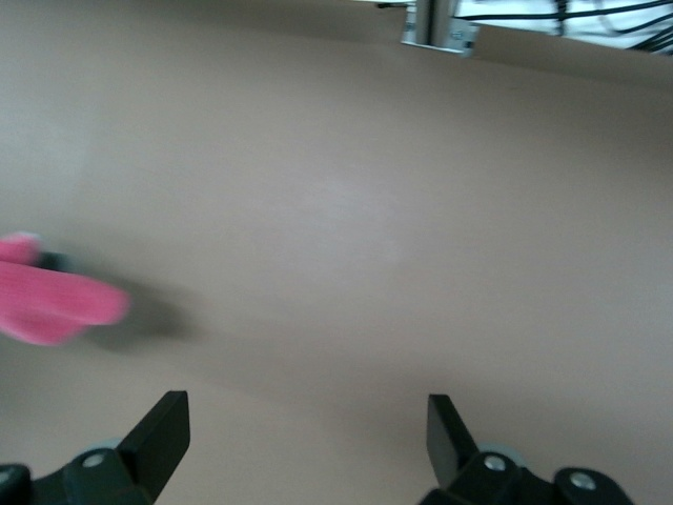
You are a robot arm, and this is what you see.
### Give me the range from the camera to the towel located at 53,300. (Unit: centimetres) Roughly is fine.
42

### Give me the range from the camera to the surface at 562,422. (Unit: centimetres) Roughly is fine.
44

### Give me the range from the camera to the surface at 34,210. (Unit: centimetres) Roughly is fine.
57

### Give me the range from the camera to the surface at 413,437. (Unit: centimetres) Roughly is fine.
46

